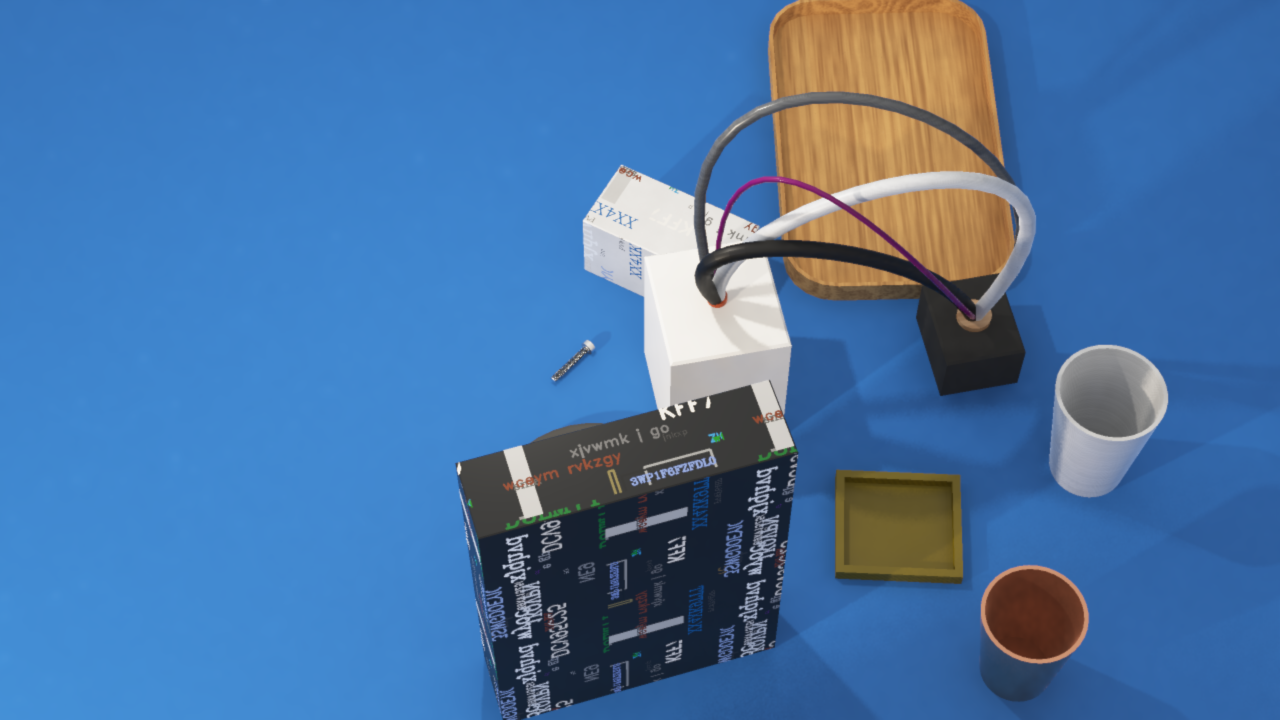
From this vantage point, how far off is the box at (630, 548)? about 1.47 m
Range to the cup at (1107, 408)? about 1.74 m
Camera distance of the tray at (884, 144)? about 1.92 m
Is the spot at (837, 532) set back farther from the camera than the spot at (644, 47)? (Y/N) N
